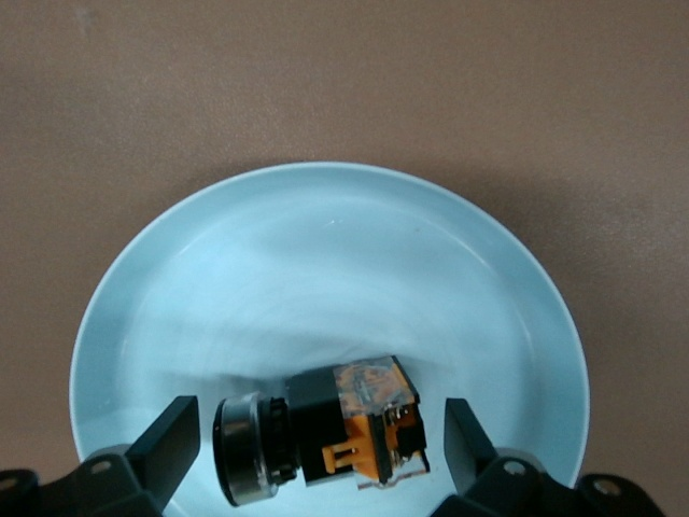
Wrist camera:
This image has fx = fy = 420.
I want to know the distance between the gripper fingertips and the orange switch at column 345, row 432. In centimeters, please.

Approximately 3.6 centimeters.

